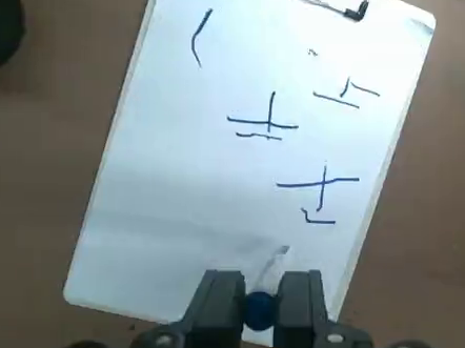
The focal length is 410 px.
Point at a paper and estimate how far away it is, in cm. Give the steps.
Location: (261, 111)
Endpoints: (119, 105), (378, 192)
Size in pixels = √((378 − 119)² + (192 − 105)²) = 273 px
Physical size ≈ 21.8 cm
Distance from the camera = focal length × physical size / size in pixels = 410 × 21.8 / 273 = 32.7 cm
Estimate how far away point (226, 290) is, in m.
0.13
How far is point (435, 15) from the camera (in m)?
0.34
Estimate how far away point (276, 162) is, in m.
0.33
